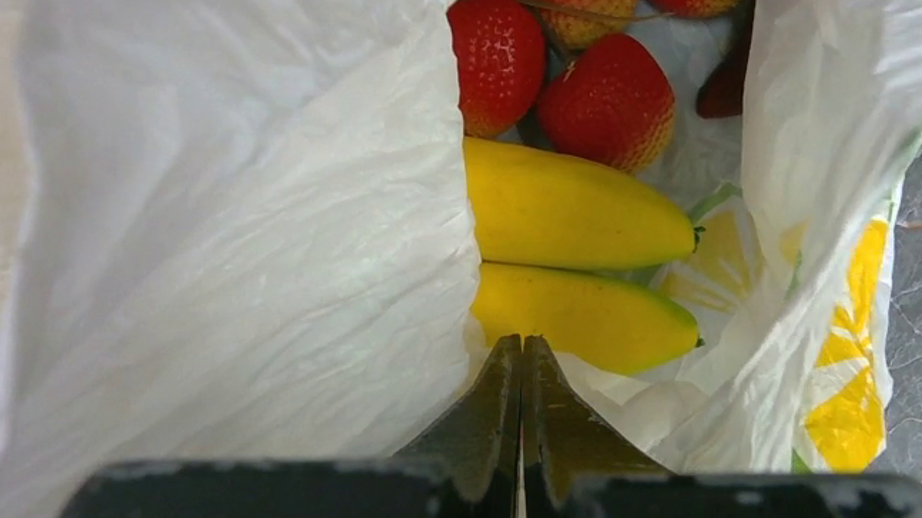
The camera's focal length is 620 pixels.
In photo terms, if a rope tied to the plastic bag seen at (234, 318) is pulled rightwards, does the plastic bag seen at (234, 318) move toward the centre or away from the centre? toward the centre
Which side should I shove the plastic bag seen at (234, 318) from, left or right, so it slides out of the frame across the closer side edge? right
